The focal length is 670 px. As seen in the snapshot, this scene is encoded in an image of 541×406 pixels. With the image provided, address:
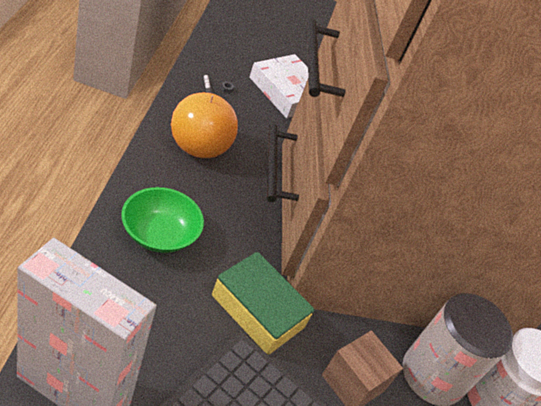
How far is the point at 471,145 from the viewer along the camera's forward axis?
566 millimetres

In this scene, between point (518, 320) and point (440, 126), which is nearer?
point (440, 126)

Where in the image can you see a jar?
(524, 373)

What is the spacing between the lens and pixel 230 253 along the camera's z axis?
76.7 cm

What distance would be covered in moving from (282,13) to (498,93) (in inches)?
27.04

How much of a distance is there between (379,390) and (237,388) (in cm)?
14.7

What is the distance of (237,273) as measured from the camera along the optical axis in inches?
27.73

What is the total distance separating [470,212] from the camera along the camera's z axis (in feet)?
2.058

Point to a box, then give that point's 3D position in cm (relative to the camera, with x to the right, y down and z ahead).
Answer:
(281,81), at (1.7, -17.5, 96.9)

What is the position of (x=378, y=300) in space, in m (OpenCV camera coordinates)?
(0.119, 0.107, 0.733)

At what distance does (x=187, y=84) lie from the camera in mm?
951

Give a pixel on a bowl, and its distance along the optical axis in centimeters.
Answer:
(162, 219), 76.9 centimeters

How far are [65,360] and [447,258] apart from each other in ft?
1.236

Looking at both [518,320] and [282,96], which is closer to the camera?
[518,320]

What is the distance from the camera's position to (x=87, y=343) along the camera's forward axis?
50.6 cm

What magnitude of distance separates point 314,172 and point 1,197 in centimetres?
145.3

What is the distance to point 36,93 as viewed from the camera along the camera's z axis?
7.271ft

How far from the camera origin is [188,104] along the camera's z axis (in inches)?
32.09

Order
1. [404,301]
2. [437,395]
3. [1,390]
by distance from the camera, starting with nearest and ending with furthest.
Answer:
[1,390] → [437,395] → [404,301]

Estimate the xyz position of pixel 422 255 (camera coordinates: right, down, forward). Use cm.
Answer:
(15.4, 5.4, 67.5)
